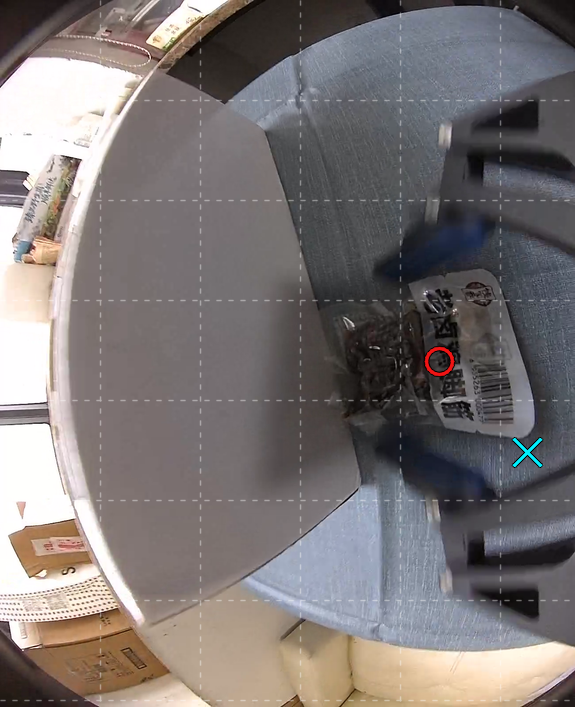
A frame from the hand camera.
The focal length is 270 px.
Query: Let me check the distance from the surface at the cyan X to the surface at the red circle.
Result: Around 0.061 meters
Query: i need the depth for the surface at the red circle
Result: Around 0.096 meters
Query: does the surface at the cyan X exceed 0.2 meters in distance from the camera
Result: Nope
